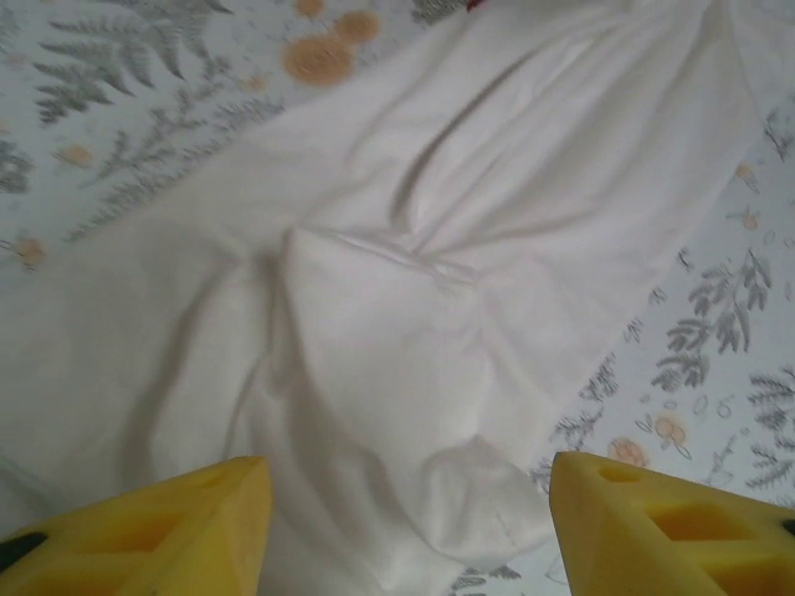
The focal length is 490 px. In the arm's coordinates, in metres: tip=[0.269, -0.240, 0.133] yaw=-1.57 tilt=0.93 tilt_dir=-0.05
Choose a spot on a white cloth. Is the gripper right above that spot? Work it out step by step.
White cloth: pixel (377, 297)
Going straight down, the gripper lands at: (392, 513)
Gap right in the picture ≈ -0.007 m
Gap up in the picture ≈ 0.086 m
Picture right, in the arm's axes = (cos(yaw), sin(yaw)) = (cos(-1.57), sin(-1.57)) = (0.001, -1.000)
Picture up, in the arm's axes = (-sin(yaw), cos(yaw)) = (1.000, 0.001)
Move = gap right × picture right + gap up × picture up = -0.007 × (0.001, -1.000) + 0.086 × (1.000, 0.001) = (0.086, 0.007) m
Target = tip + move = (0.269, -0.240) + (0.086, 0.007) = (0.355, -0.233) m
Distance to move = √(0.086² + 0.007²) = 0.086 m
Lined up (within 0.02 m)? 0.086 ≥ 0.02, so no
